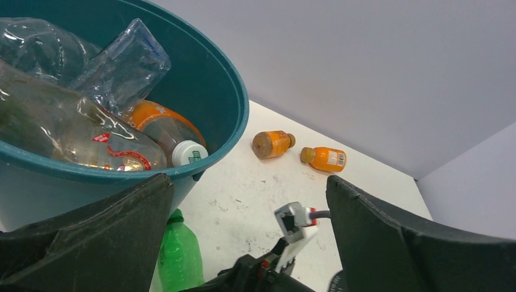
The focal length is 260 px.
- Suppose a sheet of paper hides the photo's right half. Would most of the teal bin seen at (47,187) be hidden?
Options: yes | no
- no
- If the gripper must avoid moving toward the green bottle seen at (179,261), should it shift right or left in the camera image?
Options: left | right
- right
